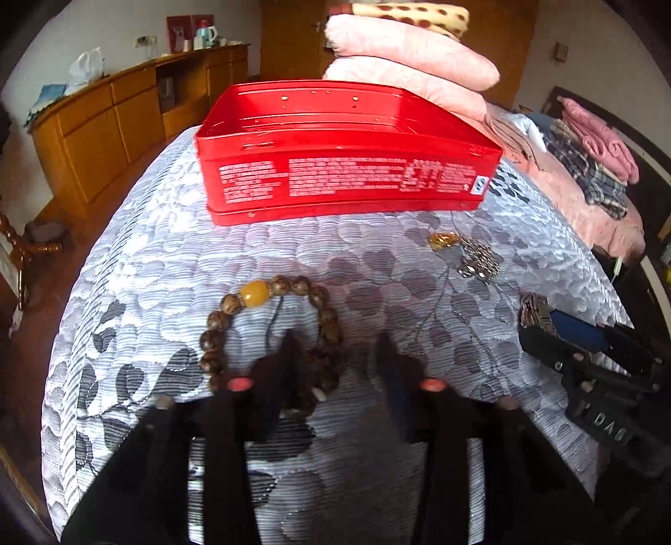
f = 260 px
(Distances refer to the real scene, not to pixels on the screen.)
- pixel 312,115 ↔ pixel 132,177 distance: 1408 mm
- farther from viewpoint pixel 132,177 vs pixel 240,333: pixel 132,177
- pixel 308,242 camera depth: 170 mm
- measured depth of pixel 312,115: 315 mm
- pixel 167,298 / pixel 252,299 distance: 56 mm
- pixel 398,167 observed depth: 167 mm
